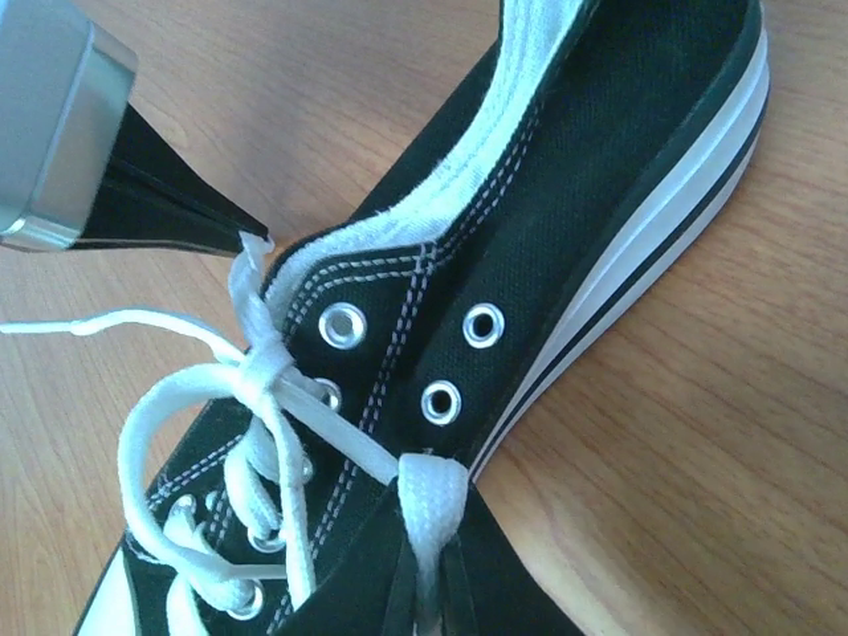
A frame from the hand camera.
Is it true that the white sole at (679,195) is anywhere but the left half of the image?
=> yes
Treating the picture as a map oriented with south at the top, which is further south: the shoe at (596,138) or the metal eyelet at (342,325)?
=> the shoe
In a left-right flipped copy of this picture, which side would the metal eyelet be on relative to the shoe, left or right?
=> right
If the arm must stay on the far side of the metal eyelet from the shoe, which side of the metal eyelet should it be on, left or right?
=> left
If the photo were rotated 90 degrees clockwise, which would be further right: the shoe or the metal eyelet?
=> the shoe
